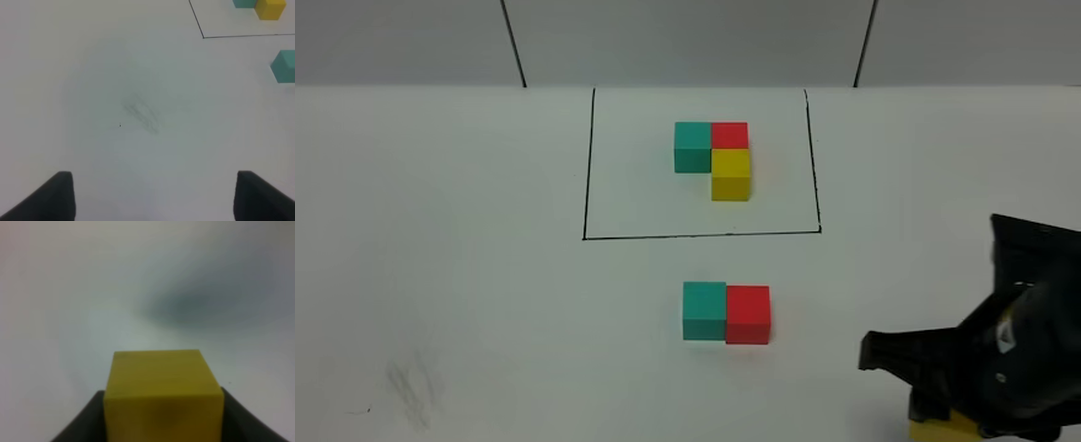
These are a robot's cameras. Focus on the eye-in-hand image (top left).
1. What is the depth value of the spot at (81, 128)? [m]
about 0.338 metres
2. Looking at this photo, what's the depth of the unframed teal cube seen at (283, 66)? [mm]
about 400 millimetres
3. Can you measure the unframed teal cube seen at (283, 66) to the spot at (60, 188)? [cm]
about 42.5 centimetres
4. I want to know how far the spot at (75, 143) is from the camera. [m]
about 0.323 metres
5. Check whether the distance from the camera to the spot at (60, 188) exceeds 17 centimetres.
no
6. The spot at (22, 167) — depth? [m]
about 0.298 metres
